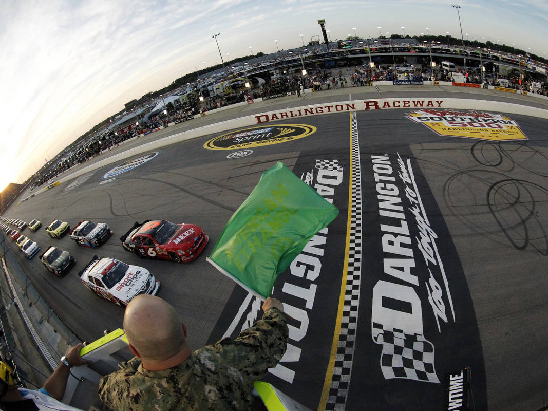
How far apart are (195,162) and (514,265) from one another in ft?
60.8

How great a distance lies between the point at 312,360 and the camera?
252 inches

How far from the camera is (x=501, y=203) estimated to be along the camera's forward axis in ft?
34.2

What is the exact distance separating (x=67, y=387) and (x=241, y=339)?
7.29 ft

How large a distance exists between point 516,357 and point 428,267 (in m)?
2.80

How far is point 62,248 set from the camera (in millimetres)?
15646

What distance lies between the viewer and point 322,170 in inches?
580

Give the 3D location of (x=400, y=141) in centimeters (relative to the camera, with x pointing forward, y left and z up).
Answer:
(1672, -740, 375)

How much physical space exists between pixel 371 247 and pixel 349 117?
52.4 ft

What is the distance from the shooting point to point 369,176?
1325cm

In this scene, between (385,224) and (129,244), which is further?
(129,244)

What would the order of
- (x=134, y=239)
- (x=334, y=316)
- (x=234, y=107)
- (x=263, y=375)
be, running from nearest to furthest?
(x=263, y=375)
(x=334, y=316)
(x=134, y=239)
(x=234, y=107)

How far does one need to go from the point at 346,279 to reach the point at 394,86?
29100 mm

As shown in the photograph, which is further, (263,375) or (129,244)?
(129,244)

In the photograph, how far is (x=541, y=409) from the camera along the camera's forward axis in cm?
493

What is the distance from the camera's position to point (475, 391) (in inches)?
209

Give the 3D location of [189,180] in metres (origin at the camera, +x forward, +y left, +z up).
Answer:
(18.02, 5.10, 1.51)

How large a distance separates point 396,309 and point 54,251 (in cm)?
1444

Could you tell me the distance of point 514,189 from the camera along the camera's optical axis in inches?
439

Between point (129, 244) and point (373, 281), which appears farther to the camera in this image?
point (129, 244)

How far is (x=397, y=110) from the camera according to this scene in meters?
22.7

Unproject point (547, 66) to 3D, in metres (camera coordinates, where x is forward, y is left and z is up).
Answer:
(63.33, -61.71, 31.48)

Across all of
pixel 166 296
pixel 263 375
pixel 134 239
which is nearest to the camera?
pixel 263 375
